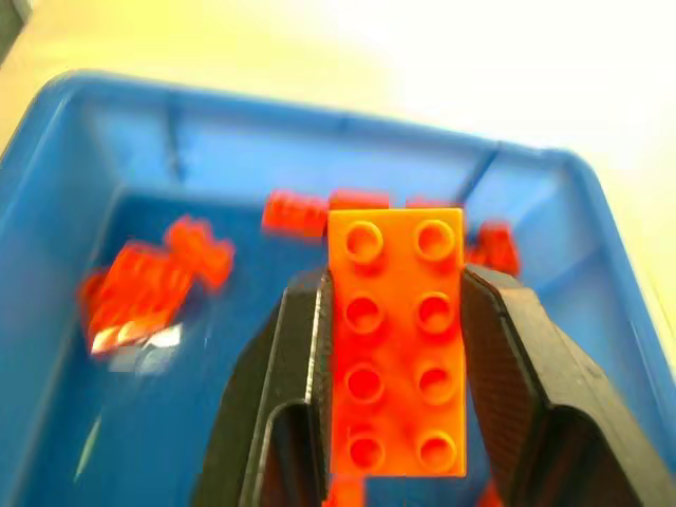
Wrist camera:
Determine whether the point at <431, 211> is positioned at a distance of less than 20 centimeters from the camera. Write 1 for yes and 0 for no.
1
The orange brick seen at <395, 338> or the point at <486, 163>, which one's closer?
That's the orange brick seen at <395, 338>.
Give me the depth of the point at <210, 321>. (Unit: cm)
About 17.6 centimeters.
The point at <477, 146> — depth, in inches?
Close to 7.5 inches.
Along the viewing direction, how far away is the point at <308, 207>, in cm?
Its depth is about 20.1 centimeters.
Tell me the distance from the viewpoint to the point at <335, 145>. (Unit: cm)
The depth is 18.3 centimeters.
